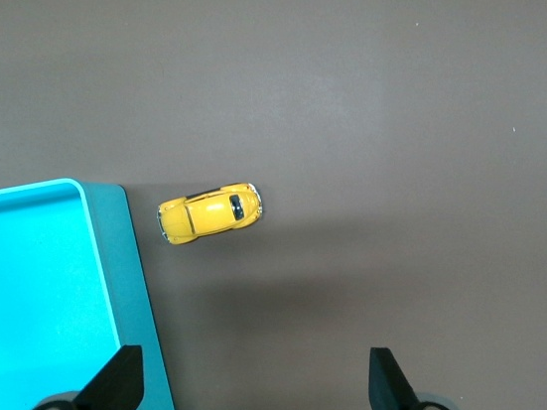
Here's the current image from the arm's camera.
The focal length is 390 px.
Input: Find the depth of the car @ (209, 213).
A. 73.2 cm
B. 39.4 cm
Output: B. 39.4 cm
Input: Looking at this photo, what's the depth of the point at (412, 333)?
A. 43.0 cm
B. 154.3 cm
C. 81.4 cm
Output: A. 43.0 cm
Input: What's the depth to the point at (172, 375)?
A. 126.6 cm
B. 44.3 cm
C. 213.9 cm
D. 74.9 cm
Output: B. 44.3 cm
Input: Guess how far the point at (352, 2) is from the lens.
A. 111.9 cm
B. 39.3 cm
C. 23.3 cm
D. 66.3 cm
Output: B. 39.3 cm
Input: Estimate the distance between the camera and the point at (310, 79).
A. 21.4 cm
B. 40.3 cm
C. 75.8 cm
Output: B. 40.3 cm
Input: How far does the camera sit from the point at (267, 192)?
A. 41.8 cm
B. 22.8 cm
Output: A. 41.8 cm
